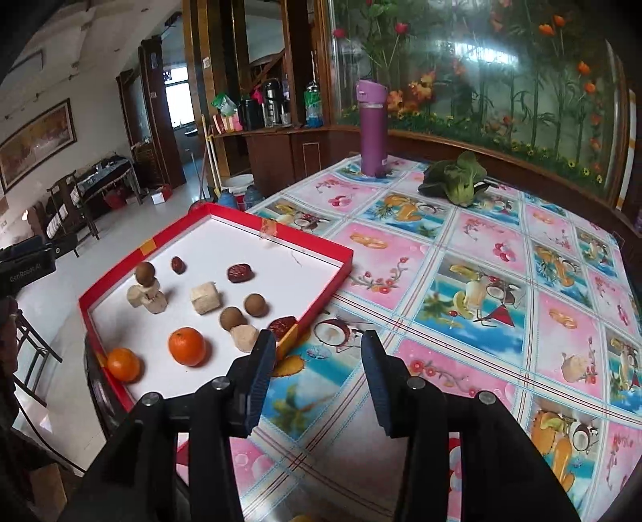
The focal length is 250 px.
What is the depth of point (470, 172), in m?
0.36
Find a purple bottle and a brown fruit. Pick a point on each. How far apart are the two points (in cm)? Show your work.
Purple bottle: pixel (371, 94), depth ≈ 40.4 cm
Brown fruit: pixel (255, 305), depth ≈ 21.9 cm
Gap in the image plane ≈ 42.7 cm
Depth gap = 40.4 - 21.9 = 18.5 cm
Straight-line distance = √(gap in the image plane² + depth gap²) = √(42.7² + 18.5²) = 46.5 cm
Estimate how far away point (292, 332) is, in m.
0.19
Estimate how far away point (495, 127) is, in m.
0.86
